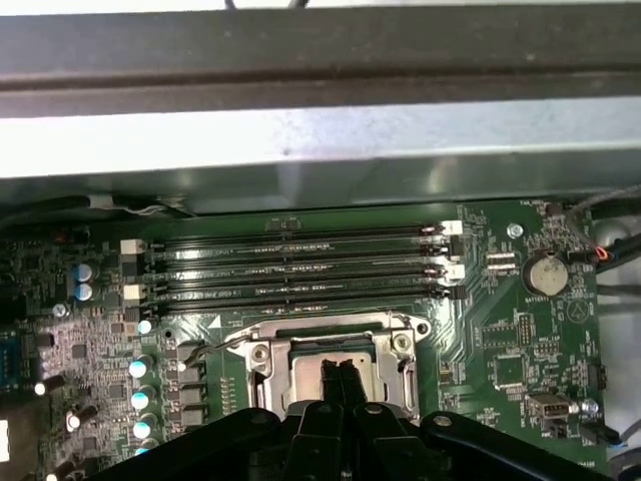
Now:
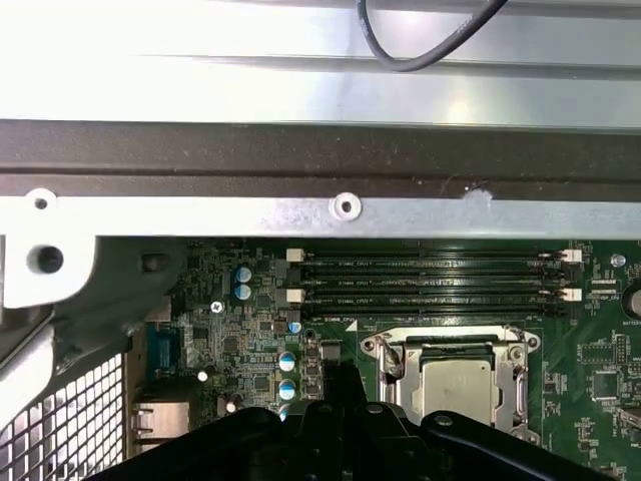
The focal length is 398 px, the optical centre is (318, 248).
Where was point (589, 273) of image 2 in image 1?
[483, 246]
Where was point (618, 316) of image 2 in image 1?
[519, 292]
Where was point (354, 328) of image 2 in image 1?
[217, 324]
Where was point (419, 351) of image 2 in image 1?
[287, 346]
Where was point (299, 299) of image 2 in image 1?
[137, 295]
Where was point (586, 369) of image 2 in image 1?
[486, 354]
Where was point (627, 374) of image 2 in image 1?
[533, 356]
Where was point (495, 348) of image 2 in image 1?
[375, 337]
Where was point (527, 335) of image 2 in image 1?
[415, 320]
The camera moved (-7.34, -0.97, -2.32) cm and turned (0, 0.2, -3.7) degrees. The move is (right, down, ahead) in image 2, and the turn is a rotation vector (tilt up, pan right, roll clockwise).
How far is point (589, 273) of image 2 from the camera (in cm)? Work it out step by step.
In image 1: (483, 246)
Lens distortion: small
Corrected for the turn = (483, 246) rotated by (0, -0.2, 3.7) degrees = (481, 257)
Parallax in x = 481 - 589 = -108 px
Pixels from centre = 481 - 318 = 163 px
Depth = (focal length * move right - pixels from centre * move ahead) / parallax = (398 * (-7.34) - 163 * (-2.32)) / (-108) = (-2921.32 - (-378.16)) / (-108) = -2543.16 / (-108) = 23.5 cm
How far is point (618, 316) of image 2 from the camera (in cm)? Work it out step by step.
In image 1: (519, 292)
Lens distortion: small
Corrected for the turn = (519, 292) rotated by (0, -0.2, 3.7) degrees = (514, 305)
Parallax in x = 514 - 618 = -104 px
Pixels from centre = 514 - 318 = 196 px
Depth = (focal length * move right - pixels from centre * move ahead) / parallax = (398 * (-7.34) - 196 * (-2.32)) / (-104) = (-2921.32 - (-454.72)) / (-104) = -2466.6 / (-104) = 23.7 cm
